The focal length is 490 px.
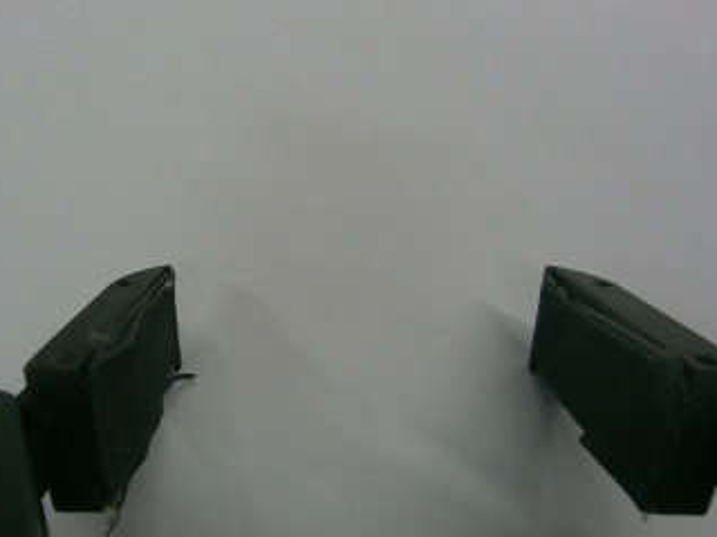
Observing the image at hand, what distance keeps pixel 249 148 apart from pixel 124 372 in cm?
8.6

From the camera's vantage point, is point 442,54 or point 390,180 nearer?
point 390,180

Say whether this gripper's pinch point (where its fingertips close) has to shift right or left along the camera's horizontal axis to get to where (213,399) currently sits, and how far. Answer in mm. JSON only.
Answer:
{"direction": "left", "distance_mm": 30}

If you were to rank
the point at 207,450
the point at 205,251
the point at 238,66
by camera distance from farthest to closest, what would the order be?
the point at 238,66, the point at 205,251, the point at 207,450

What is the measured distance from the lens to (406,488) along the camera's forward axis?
9.9 cm

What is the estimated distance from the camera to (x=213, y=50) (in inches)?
6.09

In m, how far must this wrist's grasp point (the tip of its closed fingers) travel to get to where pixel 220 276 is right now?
0.033

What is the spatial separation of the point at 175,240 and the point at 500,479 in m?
0.092

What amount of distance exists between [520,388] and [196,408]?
0.071m

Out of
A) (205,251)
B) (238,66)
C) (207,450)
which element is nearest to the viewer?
(207,450)

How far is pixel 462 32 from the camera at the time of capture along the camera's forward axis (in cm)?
16.7

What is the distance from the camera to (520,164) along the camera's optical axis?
142 mm

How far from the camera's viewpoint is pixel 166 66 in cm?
14.9

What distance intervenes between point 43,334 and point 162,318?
0.046m

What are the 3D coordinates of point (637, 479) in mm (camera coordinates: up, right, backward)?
(-29, 38, -71)

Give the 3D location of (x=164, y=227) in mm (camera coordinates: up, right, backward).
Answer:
(11, -50, -122)

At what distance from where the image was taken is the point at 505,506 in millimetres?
100

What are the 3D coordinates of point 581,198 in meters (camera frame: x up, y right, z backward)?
(0.019, 0.060, -0.138)

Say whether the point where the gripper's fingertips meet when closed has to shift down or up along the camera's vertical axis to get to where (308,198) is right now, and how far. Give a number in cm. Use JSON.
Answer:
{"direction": "up", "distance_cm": 2.5}

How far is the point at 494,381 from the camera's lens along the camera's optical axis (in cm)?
11.2

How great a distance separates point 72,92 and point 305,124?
7.3cm

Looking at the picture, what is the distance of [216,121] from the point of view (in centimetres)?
13.9

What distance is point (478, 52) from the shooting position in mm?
163

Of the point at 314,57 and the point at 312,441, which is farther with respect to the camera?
the point at 314,57

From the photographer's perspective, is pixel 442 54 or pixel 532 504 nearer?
pixel 532 504

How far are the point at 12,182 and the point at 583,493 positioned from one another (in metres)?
0.157

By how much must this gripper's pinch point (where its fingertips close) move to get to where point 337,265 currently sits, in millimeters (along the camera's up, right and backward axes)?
(7, -4, -8)
